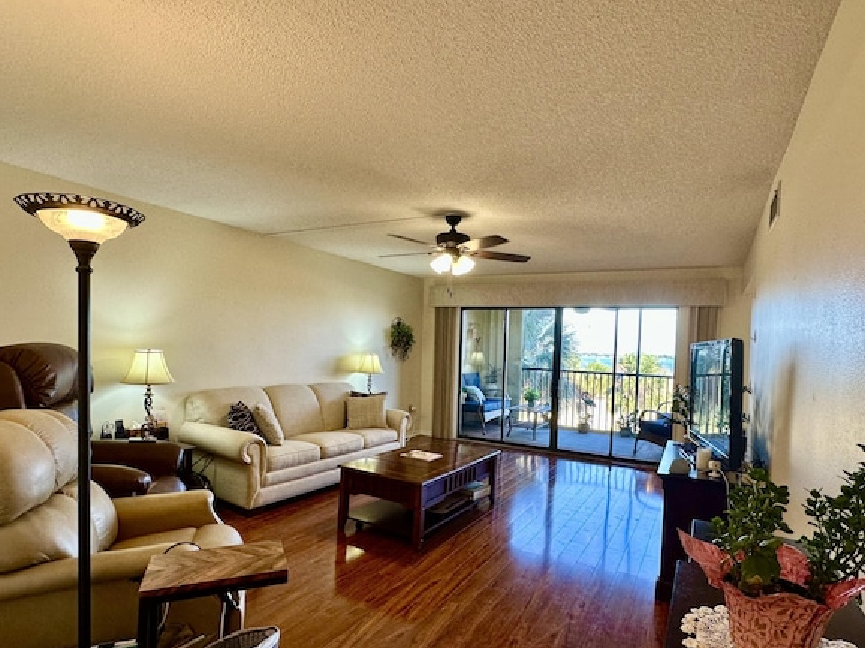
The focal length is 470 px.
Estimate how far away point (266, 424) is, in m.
4.062
